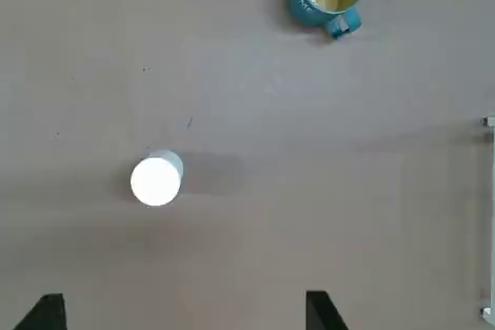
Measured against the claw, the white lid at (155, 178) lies left.
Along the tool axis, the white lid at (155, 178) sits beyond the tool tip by 32.3 cm.
